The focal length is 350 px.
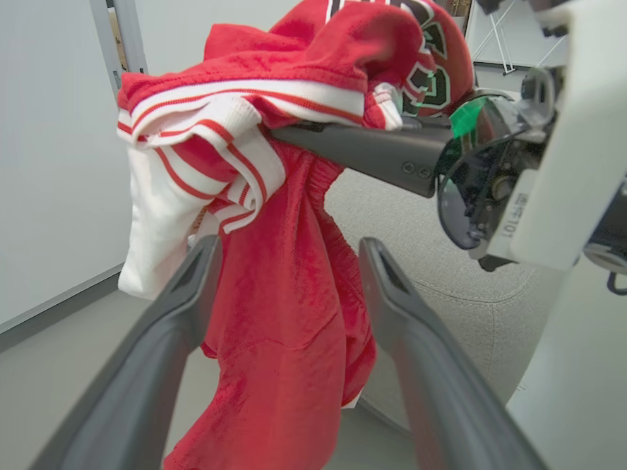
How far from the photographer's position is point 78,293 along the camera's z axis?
0.865 m

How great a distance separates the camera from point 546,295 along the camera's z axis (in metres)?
0.462

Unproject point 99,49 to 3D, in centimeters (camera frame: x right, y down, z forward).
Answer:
(-43.3, -38.0, 66.6)

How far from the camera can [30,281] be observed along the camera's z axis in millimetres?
695

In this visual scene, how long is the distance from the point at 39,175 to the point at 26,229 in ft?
0.388

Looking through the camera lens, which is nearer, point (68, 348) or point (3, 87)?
point (3, 87)

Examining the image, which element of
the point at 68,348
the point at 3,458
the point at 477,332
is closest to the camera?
the point at 477,332

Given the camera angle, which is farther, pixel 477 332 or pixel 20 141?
pixel 20 141

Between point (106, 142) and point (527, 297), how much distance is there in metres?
0.835

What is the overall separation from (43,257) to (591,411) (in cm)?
116.4

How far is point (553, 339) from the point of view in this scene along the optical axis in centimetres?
80.9

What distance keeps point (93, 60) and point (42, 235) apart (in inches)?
15.14

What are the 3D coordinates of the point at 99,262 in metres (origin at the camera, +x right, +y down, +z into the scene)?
(-0.540, 0.067, 0.817)

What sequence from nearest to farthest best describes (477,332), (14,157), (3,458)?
(477,332), (3,458), (14,157)

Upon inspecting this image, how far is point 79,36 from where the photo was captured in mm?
629

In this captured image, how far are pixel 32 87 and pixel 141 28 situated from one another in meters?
0.258

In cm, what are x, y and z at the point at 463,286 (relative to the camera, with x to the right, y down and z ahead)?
(17.8, 6.2, 42.4)

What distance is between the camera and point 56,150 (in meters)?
0.660

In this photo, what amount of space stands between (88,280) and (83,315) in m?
0.091

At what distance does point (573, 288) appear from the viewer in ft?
3.134

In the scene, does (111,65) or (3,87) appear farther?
(111,65)

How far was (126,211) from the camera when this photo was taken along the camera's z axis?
0.833 m

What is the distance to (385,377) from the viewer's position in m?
0.464
